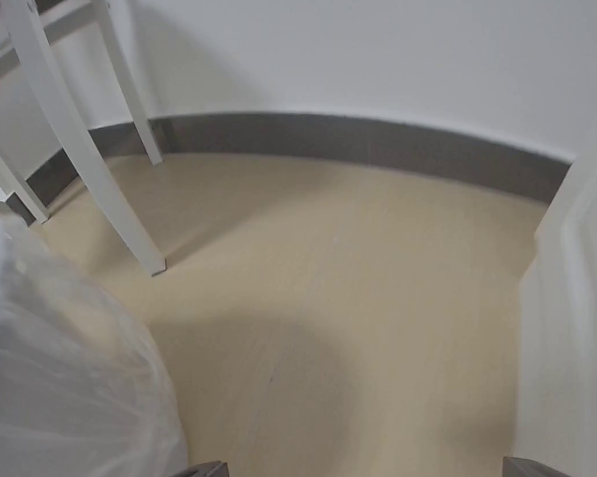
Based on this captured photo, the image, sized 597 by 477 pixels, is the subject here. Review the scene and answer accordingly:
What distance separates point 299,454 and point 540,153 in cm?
54.2

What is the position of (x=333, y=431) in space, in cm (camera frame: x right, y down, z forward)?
(2.8, 18.3, 24.4)

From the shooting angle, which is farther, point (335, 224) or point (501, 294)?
point (335, 224)

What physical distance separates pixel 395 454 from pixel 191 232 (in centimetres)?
43.6

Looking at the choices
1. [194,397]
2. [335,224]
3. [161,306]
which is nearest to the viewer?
[194,397]

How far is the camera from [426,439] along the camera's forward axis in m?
0.22

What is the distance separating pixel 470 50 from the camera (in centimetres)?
35.7

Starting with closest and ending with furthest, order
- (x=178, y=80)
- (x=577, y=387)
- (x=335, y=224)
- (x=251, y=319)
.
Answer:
1. (x=577, y=387)
2. (x=251, y=319)
3. (x=335, y=224)
4. (x=178, y=80)

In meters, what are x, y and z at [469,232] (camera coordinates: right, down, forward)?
(0.251, -0.019, 0.403)

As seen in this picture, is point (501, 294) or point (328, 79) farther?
point (328, 79)

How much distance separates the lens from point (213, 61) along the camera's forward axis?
0.54 m

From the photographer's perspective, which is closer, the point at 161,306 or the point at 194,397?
the point at 194,397

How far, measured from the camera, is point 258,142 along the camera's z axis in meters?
0.61

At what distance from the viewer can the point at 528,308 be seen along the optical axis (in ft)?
0.86

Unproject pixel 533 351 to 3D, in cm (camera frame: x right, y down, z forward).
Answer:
(22.7, 10.0, 21.7)

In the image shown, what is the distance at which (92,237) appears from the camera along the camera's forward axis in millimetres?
558

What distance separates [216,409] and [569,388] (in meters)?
0.32

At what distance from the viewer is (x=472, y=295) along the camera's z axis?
0.33 meters

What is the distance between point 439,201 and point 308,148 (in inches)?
10.31

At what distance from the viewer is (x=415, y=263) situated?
37.5 cm

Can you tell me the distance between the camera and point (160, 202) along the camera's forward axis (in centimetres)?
58.4

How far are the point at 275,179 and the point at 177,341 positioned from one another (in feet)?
1.08

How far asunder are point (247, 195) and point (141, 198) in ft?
0.81
